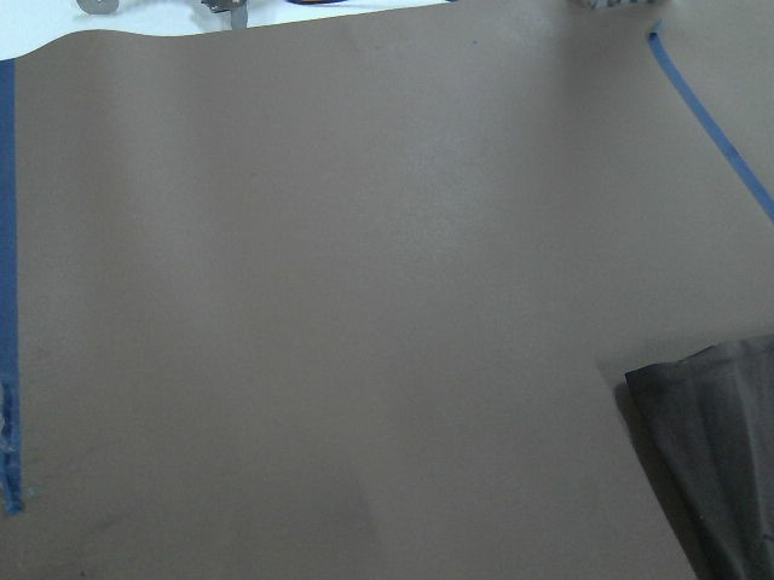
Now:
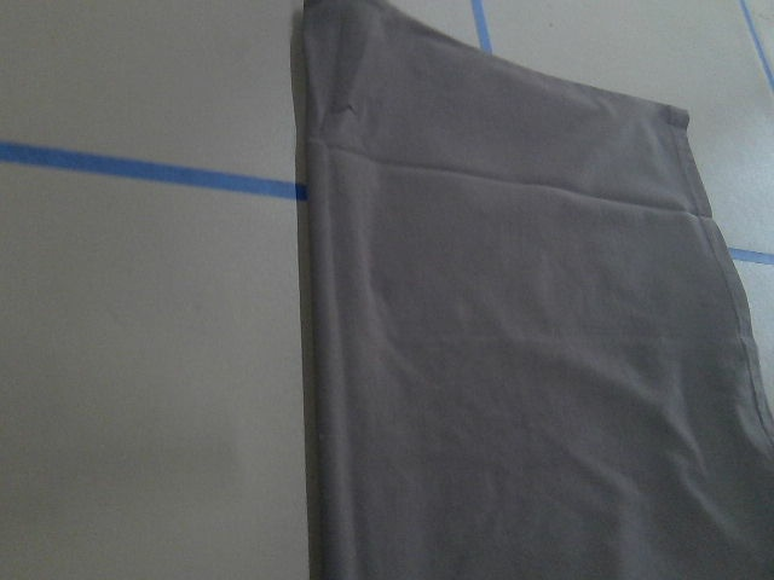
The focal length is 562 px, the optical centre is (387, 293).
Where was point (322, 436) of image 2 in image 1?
out of view
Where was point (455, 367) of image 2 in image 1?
out of view
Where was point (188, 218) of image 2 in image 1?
out of view
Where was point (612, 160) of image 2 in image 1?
out of view
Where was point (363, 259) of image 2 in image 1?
out of view
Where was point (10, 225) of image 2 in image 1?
out of view
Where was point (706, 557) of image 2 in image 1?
out of view
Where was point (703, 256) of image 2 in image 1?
out of view
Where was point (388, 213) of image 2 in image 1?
out of view
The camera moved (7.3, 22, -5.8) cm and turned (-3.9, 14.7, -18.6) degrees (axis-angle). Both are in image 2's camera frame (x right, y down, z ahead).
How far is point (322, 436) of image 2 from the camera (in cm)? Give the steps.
In image 1: out of view, so can't triangulate
Depth ≈ 25.5 cm
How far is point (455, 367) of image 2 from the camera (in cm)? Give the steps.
In image 1: out of view, so can't triangulate
Depth ≈ 29.8 cm
